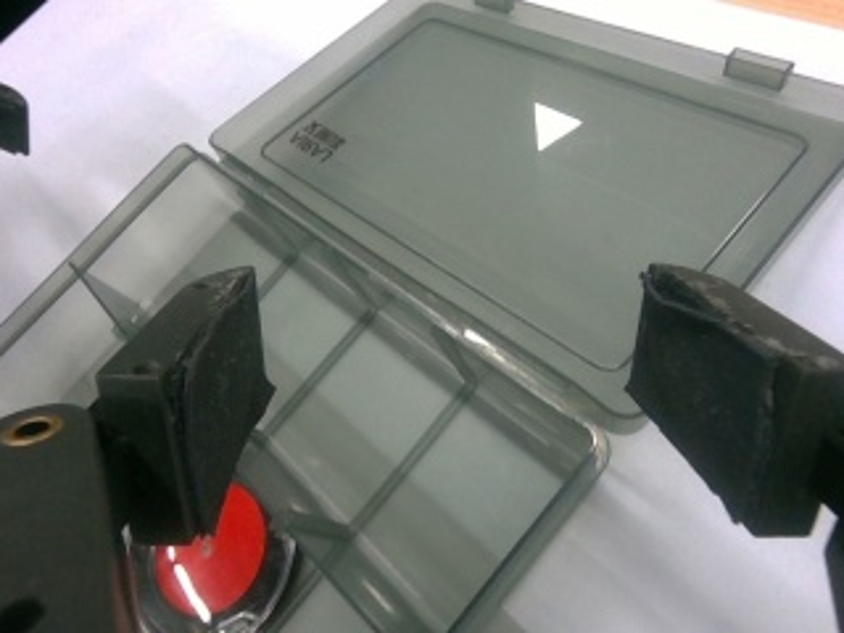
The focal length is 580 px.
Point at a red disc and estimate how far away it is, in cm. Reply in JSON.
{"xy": [209, 571], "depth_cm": 17.9}
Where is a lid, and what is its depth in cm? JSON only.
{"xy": [526, 151], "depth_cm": 22.2}
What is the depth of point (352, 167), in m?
0.25
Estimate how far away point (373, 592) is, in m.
0.17
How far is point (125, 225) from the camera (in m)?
0.23
